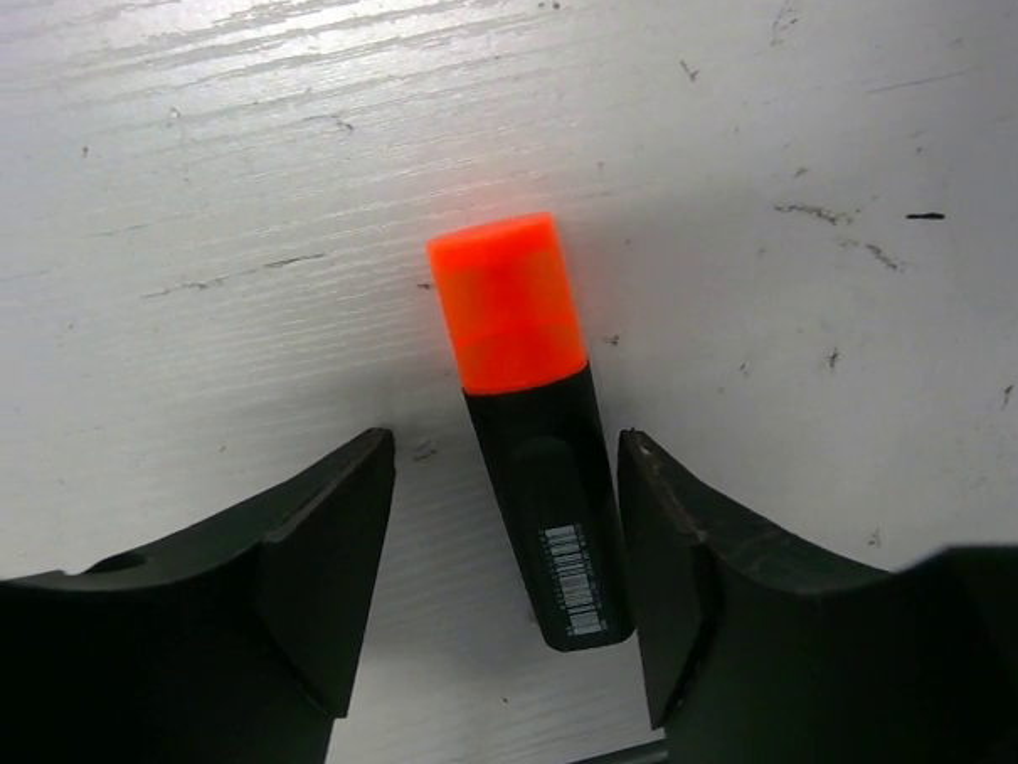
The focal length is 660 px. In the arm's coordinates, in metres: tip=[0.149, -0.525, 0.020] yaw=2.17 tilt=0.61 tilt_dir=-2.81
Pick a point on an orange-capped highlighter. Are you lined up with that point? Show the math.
Orange-capped highlighter: at (535, 463)
Going straight down, the gripper lands at: (502, 440)
Offset right in the picture ~ 0.005 m
Offset up in the picture ~ 0.000 m
Picture right, in the arm's axes = (cos(yaw), sin(yaw)) = (cos(2.17), sin(2.17)) = (-0.564, 0.826)
Picture up, in the arm's axes = (-sin(yaw), cos(yaw)) = (-0.826, -0.564)
Move = offset right * picture right + offset up * picture up = 0.005 * (-0.564, 0.826) + 0.000 * (-0.826, -0.564) = (-0.003, 0.004) m
Goal = tip + move = (0.149, -0.525) + (-0.003, 0.004) = (0.146, -0.521) m
Length of the move = sqrt((-0.003)**2 + 0.004**2) = 0.005 m
Lined up (within 0.02 m)? 0.005 < 0.02, so yes
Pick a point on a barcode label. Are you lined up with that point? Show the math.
Barcode label: at (572, 578)
Going straight down, the gripper lands at: (502, 440)
Offset right in the picture ~ 0.014 m
Offset up in the picture ~ -0.030 m
Picture right, in the arm's axes = (cos(yaw), sin(yaw)) = (cos(2.17), sin(2.17)) = (-0.564, 0.826)
Picture up, in the arm's axes = (-sin(yaw), cos(yaw)) = (-0.826, -0.564)
Move = offset right * picture right + offset up * picture up = 0.014 * (-0.564, 0.826) + (-0.030) * (-0.826, -0.564) = (0.017, 0.028) m
Goal = tip + move = (0.149, -0.525) + (0.017, 0.028) = (0.166, -0.497) m
Length of the move = sqrt(0.017**2 + 0.028**2) = 0.033 m
Lined up (within 0.02 m)? 0.033 >= 0.02, so no
